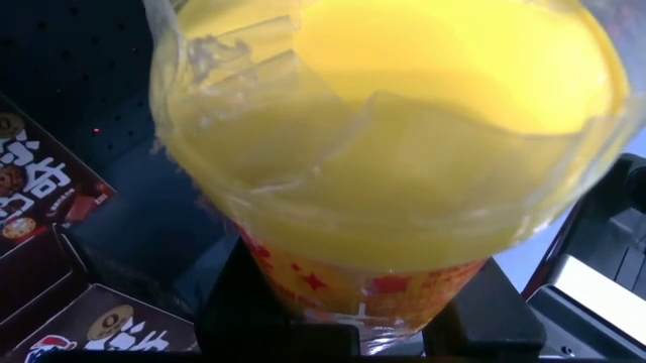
In the real scene, the surface at column 56, row 17 and the surface at column 113, row 29 are separated by 4.0 centimeters, point to point.
The segment joining the surface at column 35, row 58 and the surface at column 18, row 108 has a length of 4.9 centimeters.
In camera coordinates, the surface at column 113, row 29 has a depth of 27.6 centimeters.
Straight-line distance, the surface at column 201, row 278 to the surface at column 54, row 205: 13.7 centimeters.
Of the surface at column 18, row 108 and the surface at column 54, row 205, the one nearer the lens is the surface at column 18, row 108.
Along the camera's viewing axis, the surface at column 80, row 167 is 27.4 centimeters out.
